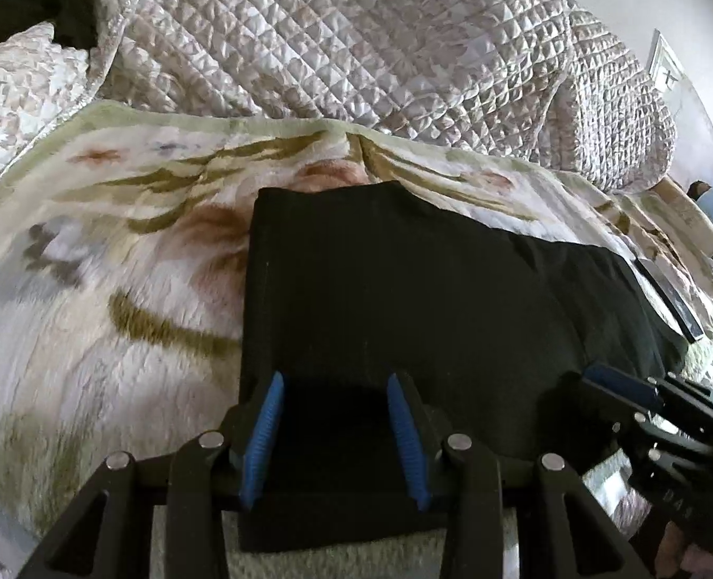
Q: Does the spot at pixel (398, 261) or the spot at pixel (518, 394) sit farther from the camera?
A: The spot at pixel (398, 261), it's more distant.
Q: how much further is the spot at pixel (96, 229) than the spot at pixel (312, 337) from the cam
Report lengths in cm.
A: About 2.7 centimeters further away.
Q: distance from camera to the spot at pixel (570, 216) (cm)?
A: Estimated at 39.5 centimeters.
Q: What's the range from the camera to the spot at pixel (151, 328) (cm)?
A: The depth is 13.3 centimeters.
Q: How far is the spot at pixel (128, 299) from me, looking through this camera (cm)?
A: The camera is 14.1 centimeters from the spot at pixel (128, 299).
